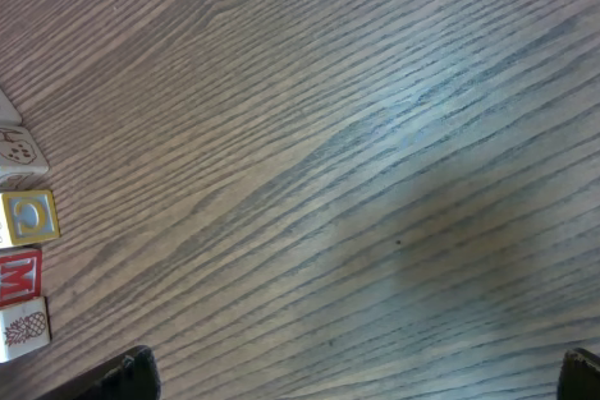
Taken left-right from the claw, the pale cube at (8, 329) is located 20.1 centimetres to the left.
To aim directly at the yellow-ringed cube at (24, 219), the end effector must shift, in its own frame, down.
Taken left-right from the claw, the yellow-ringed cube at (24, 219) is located 18.7 centimetres to the left.
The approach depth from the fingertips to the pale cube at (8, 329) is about 11.5 centimetres.
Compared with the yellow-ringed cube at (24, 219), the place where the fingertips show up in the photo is lower.
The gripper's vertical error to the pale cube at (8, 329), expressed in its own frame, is 8.5 centimetres down.
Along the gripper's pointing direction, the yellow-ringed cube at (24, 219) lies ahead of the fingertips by 13.7 centimetres.
